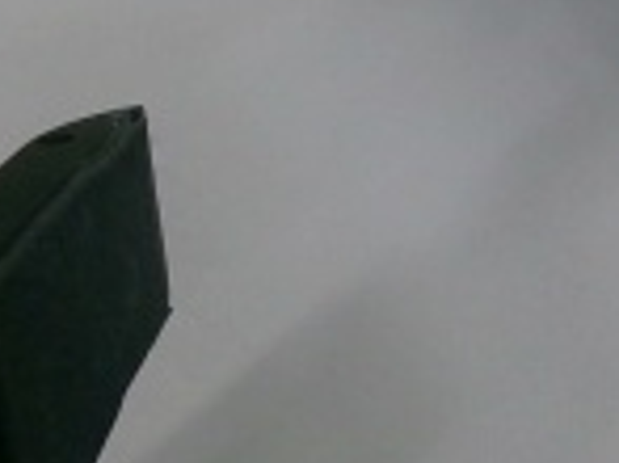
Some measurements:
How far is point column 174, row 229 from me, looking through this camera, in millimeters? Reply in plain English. 152 mm from the camera.
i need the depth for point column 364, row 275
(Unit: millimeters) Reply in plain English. About 149 mm.
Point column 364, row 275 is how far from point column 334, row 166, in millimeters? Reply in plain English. I get 21 mm.
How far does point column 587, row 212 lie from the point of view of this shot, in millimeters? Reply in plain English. Depth: 154 mm.
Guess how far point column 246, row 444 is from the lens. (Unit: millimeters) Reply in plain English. Maybe 138 mm.
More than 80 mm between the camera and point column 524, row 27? Yes
